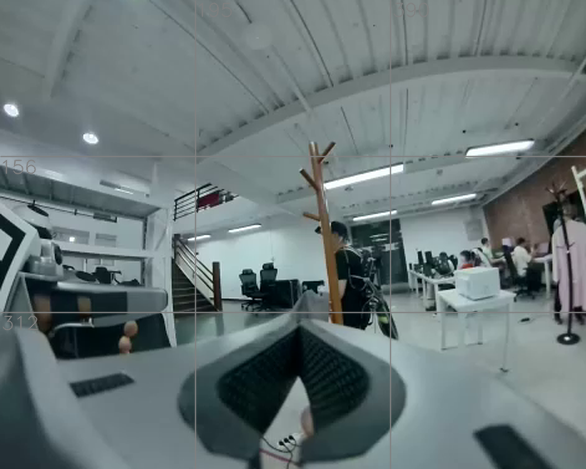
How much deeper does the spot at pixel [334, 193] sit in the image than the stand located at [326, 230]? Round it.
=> 11 feet
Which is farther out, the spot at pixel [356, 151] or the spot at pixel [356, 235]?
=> the spot at pixel [356, 235]
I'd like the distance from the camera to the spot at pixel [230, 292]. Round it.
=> 17 feet
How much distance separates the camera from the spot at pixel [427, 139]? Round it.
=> 7 feet
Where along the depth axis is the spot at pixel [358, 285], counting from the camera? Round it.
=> 4 feet
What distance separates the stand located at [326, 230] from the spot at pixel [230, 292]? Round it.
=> 17 feet
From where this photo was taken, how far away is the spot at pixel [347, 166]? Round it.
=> 10 feet
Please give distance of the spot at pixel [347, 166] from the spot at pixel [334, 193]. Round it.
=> 3 feet
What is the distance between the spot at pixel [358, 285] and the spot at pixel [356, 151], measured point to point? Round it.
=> 7 feet
